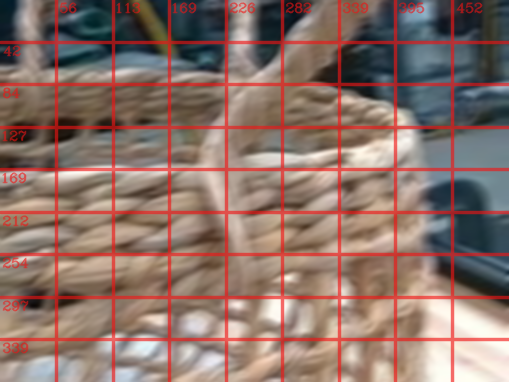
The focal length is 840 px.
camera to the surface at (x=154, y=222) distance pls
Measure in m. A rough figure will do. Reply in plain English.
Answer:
Looks like 0.17 m.
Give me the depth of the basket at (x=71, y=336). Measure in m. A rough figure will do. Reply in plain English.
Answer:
It's 0.17 m away.
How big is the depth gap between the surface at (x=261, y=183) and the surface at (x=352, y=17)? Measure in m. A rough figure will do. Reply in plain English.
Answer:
Around 0.03 m, I think.
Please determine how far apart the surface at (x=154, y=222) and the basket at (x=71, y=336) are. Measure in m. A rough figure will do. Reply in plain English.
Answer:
Roughly 0.03 m in a straight line.
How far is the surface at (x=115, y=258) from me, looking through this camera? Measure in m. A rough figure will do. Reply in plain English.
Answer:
It's roughly 0.17 m from the lens.
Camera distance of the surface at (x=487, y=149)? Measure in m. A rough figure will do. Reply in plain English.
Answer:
The camera is 4.47 m from the surface at (x=487, y=149).
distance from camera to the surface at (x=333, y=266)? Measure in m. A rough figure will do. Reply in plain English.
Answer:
Maybe 0.20 m.
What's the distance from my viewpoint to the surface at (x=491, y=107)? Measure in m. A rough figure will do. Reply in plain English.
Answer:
4.94 m from the camera.
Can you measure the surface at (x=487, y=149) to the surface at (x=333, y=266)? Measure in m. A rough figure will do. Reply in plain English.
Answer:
Best guess: 4.43 m.
